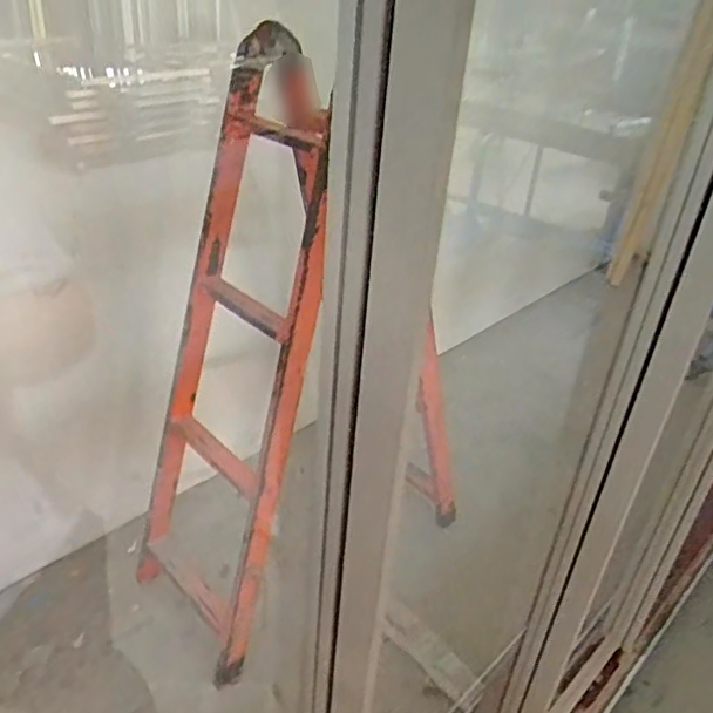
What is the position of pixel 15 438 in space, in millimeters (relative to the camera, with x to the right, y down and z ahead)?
(-896, 214, 1729)

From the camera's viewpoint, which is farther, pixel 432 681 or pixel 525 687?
pixel 432 681

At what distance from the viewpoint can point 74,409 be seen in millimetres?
1838

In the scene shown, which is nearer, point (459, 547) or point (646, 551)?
point (646, 551)

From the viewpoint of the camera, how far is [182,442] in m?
1.656

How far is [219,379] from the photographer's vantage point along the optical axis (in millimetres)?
1594

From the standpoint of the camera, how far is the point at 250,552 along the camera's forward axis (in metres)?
1.517

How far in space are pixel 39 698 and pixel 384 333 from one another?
5.245 ft

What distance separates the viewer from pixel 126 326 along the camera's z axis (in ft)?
6.151

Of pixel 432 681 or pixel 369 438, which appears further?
pixel 432 681

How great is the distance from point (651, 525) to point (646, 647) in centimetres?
32.8

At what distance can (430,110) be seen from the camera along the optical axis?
0.337m

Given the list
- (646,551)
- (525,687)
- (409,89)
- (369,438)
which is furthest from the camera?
(646,551)

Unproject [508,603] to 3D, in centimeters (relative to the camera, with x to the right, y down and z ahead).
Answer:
(41.3, 67.1, 178.8)

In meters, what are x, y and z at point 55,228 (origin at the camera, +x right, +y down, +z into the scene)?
(-0.755, -0.322, 1.651)

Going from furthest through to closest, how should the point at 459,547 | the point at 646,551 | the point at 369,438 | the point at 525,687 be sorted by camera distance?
the point at 459,547, the point at 646,551, the point at 525,687, the point at 369,438

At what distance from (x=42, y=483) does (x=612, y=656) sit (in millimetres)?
1517

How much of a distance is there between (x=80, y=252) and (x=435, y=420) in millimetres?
1070

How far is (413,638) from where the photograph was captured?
1683 millimetres

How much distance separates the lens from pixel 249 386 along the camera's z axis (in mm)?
1551

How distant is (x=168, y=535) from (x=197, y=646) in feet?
1.010

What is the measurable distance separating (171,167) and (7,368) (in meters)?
0.673

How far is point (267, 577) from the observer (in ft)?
4.963
